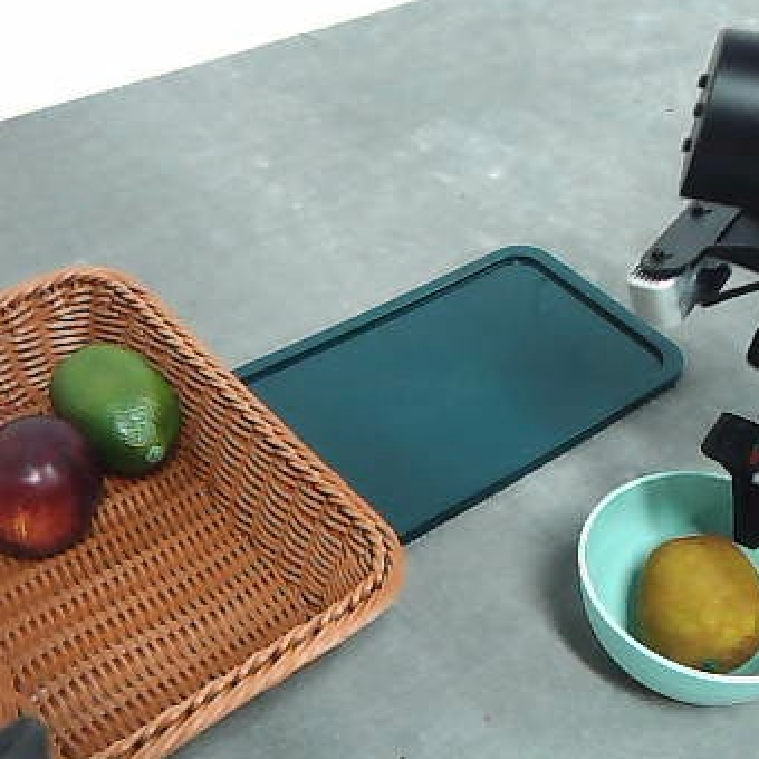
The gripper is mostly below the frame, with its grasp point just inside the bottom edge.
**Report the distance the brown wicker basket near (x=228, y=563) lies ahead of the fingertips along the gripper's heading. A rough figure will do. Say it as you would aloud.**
fourteen inches

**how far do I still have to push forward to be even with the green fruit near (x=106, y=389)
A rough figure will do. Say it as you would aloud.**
fifteen inches

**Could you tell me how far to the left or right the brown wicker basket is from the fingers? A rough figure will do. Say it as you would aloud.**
four inches left

